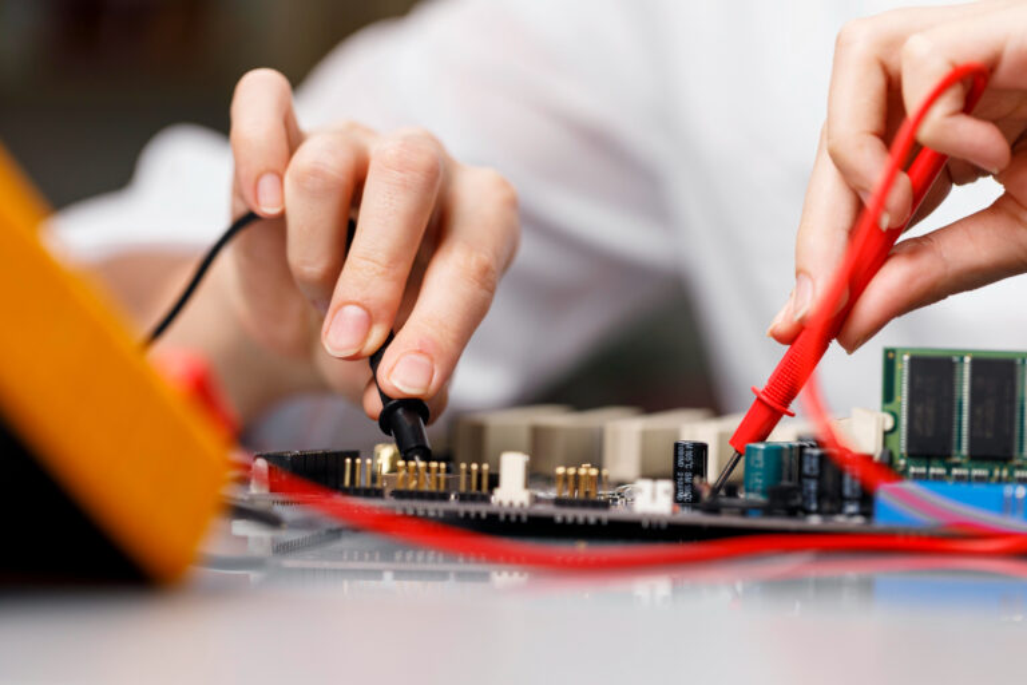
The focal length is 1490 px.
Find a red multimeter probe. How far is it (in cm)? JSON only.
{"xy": [849, 272], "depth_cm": 33.1}
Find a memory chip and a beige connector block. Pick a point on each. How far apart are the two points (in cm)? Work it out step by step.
Memory chip: pixel (992, 408), depth ≈ 32.2 cm
Beige connector block: pixel (498, 432), depth ≈ 40.5 cm
Offset across the image ≈ 10.8 cm
Depth offset = 40.5 - 32.2 = 8.3 cm
Distance = √(offset across the image² + depth offset²) = √(10.8² + 8.3²) = 13.6 cm
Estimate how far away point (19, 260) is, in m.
0.23
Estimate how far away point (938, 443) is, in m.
0.33
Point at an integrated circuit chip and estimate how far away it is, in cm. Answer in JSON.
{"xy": [930, 406], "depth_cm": 32.7}
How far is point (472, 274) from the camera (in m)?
0.39
